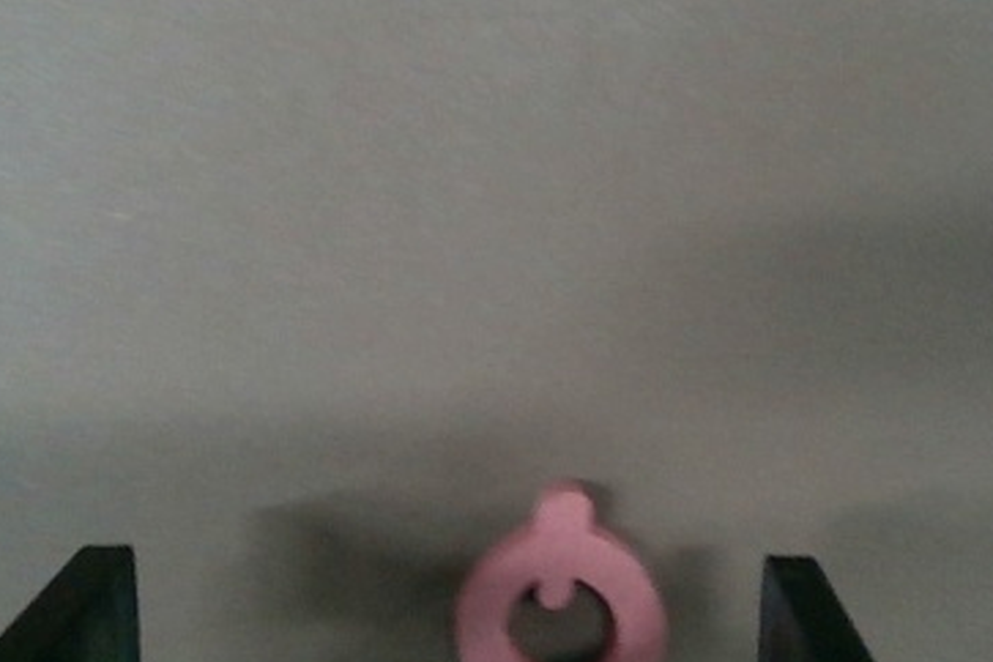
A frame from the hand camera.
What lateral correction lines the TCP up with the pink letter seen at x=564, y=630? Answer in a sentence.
The left/right gap between the gripper fingers and the pink letter seen at x=564, y=630 measures 1.8 centimeters right.

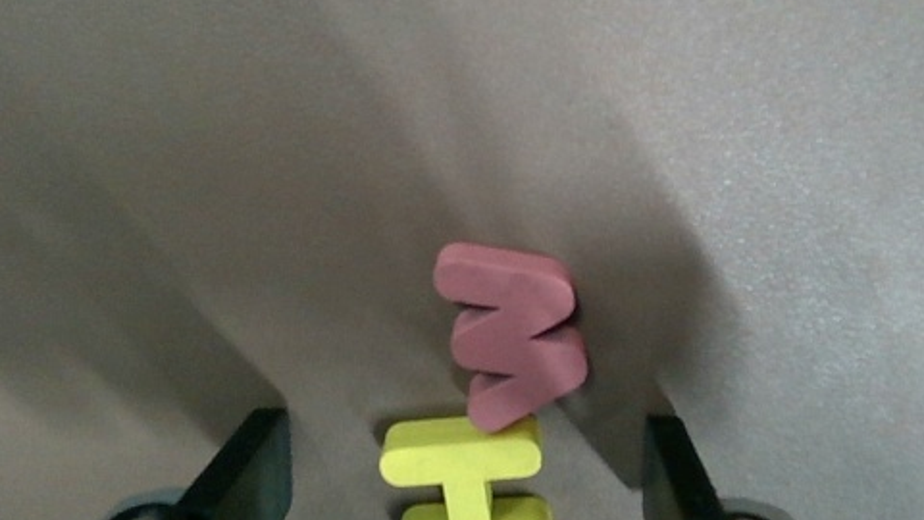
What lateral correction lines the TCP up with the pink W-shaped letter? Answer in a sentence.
The left/right gap between the gripper fingers and the pink W-shaped letter measures 1.0 centimeters right.

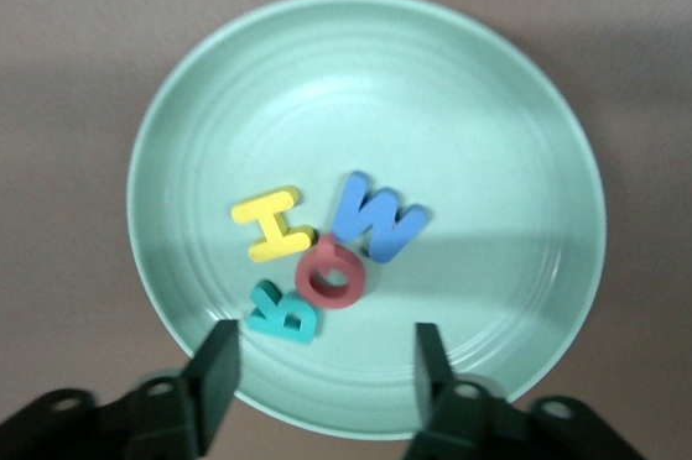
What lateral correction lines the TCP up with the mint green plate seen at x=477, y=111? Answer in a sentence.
The left/right gap between the gripper fingers and the mint green plate seen at x=477, y=111 measures 6.0 centimeters right.

